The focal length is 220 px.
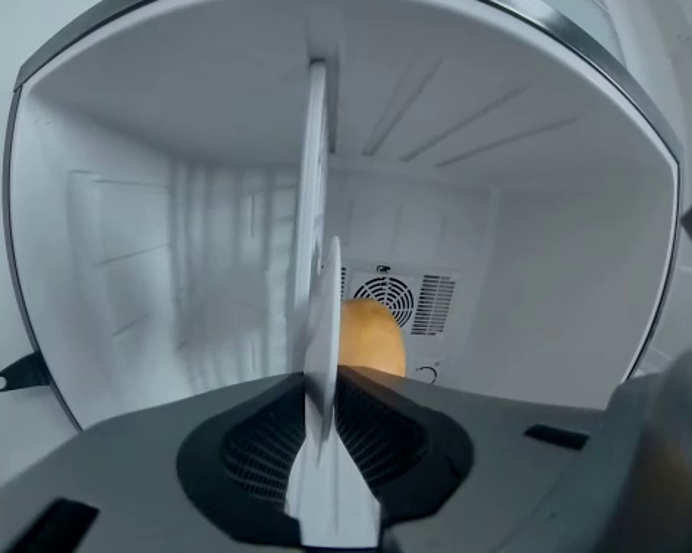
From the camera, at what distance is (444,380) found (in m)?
0.32

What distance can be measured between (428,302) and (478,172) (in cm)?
16.6

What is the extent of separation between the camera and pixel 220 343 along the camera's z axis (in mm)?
271

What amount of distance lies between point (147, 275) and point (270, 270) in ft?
0.43

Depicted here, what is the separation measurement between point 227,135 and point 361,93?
11.5cm

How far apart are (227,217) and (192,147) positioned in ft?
0.29

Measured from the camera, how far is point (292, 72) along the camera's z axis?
70 mm

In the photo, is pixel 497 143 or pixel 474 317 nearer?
pixel 497 143

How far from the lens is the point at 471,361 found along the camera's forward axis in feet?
0.92

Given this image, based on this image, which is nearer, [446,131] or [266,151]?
[446,131]

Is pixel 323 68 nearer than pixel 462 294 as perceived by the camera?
Yes

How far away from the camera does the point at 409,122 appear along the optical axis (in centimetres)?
11.5

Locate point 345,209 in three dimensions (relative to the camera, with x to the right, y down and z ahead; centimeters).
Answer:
(0.0, -7.7, 24.4)

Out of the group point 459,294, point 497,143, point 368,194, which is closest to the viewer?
point 497,143

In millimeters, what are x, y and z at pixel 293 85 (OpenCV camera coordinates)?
(-23, -90, 81)

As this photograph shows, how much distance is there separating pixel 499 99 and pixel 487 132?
4.0 centimetres

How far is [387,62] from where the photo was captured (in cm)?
6.3

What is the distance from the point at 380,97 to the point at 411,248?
18.8 cm

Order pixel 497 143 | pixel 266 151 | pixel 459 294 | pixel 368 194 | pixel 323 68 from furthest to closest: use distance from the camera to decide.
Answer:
pixel 459 294, pixel 368 194, pixel 266 151, pixel 497 143, pixel 323 68

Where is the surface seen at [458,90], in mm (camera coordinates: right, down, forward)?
(51, -80, 73)

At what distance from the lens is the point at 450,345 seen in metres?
0.30

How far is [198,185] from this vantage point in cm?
20.3

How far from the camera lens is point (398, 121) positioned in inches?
4.52
